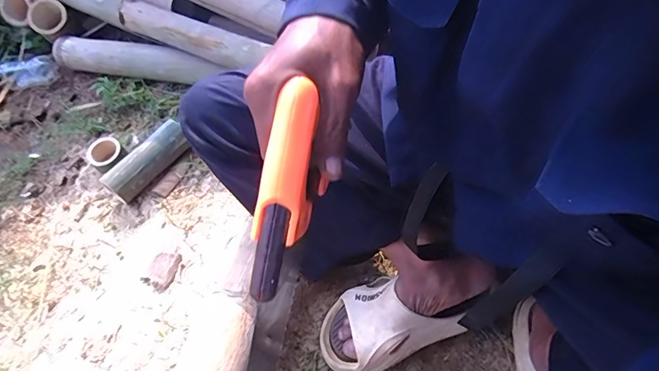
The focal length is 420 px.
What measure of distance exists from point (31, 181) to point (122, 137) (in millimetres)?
186

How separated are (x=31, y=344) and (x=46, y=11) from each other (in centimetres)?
68.9

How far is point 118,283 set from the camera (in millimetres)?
675

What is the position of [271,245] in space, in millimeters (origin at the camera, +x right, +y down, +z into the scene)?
(-38, 40, 274)

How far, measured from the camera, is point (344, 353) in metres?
0.571

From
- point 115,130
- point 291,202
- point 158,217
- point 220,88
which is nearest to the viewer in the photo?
point 291,202

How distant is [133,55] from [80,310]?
0.510m

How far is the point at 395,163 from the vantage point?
440mm

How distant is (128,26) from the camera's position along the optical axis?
0.864m

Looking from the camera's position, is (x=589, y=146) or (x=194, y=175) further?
(x=194, y=175)

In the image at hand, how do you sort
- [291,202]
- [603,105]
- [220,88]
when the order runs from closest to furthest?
1. [603,105]
2. [291,202]
3. [220,88]

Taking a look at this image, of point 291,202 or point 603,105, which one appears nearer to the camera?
point 603,105

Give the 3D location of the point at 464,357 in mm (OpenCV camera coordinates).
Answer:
(194, 248, 599)

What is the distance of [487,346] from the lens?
0.607 m

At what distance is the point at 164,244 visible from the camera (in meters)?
0.700

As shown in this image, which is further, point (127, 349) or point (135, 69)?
point (135, 69)

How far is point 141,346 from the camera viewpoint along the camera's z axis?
618mm

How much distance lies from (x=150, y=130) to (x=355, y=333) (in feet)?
1.888

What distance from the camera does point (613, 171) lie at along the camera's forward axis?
204 mm

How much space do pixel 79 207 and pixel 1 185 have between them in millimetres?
182

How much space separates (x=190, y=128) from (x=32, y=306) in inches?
17.40

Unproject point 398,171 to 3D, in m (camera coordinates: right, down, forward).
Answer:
(0.073, -0.014, 0.437)

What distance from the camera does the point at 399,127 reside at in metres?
0.432
